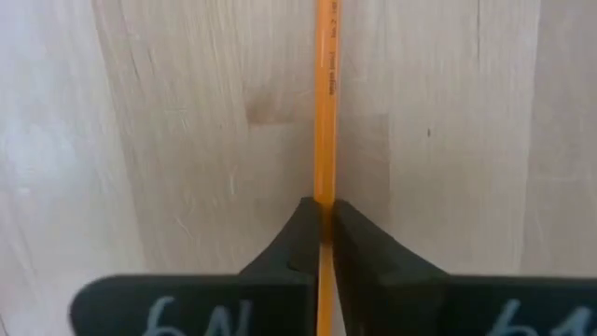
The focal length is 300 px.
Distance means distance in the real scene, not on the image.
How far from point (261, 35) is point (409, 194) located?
0.064 meters

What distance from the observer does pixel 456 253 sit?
96 millimetres

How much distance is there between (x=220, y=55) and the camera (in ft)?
0.279

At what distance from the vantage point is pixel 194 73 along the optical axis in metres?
0.086

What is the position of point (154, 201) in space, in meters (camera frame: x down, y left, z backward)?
(0.010, 0.045, -0.094)

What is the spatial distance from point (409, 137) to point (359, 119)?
0.016m

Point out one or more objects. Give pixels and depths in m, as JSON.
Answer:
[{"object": "orange pencil", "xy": [325, 103], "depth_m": 0.087}]

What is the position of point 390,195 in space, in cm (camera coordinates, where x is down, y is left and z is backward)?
(0.9, -2.8, -9.3)

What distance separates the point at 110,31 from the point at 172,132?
3.2 cm

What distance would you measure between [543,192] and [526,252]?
20 millimetres

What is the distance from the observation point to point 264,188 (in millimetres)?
92

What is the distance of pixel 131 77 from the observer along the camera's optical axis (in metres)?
0.086

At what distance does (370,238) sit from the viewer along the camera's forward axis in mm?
78

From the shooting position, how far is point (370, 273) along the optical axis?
62 mm

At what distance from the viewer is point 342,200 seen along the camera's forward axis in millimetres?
95
